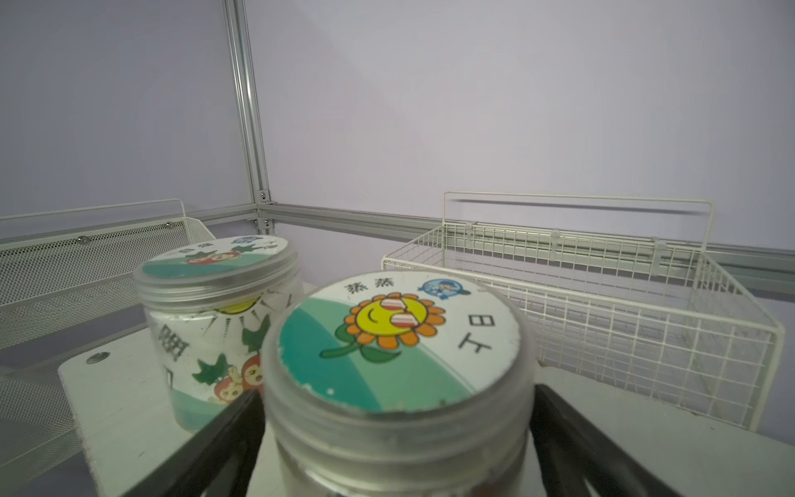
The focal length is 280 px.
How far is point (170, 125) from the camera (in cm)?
53.8
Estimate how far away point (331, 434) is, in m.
0.06
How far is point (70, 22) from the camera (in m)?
0.42
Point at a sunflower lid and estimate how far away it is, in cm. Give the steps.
Pixel: (396, 340)
Endpoints: (278, 344), (519, 340)
Span in the image = sqrt((519 - 278)**2 + (344 - 340)**2) = 241 px
Actual span ~ 7.0 cm
Depth = focal length * actual span / span in the image = 280 * 7.0 / 241 = 8.1 cm
